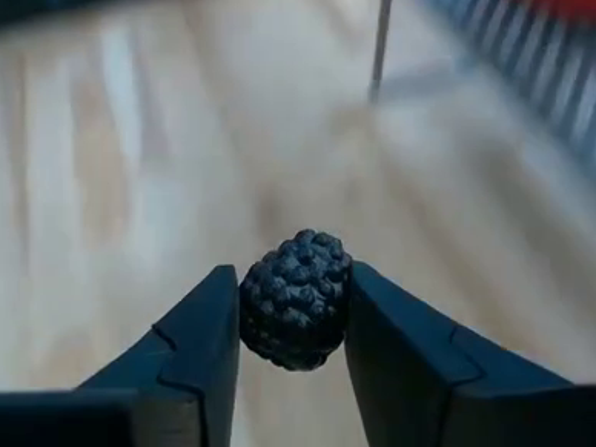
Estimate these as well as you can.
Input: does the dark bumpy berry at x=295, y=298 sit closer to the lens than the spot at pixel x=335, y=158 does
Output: yes
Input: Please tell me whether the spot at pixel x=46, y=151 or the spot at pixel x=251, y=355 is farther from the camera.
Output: the spot at pixel x=46, y=151
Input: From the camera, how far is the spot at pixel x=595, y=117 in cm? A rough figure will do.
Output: approximately 25 cm
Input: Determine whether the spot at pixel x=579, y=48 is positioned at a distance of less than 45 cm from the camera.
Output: yes
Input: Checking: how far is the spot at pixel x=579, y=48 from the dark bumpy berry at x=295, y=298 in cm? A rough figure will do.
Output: approximately 26 cm
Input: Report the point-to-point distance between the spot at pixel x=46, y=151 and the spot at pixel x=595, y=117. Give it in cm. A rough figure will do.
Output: approximately 42 cm
